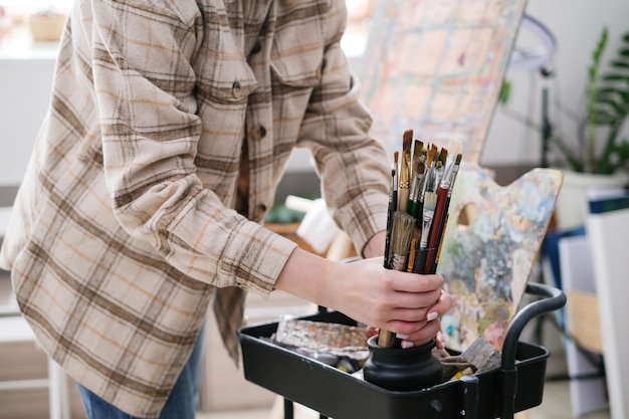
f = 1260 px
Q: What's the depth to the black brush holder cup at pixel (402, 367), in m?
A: 1.558
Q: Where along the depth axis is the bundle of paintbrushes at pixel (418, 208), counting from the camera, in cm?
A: 151.1
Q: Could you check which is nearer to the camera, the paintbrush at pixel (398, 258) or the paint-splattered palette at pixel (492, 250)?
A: paintbrush
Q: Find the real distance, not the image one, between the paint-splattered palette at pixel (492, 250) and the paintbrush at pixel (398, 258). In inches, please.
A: 17.4
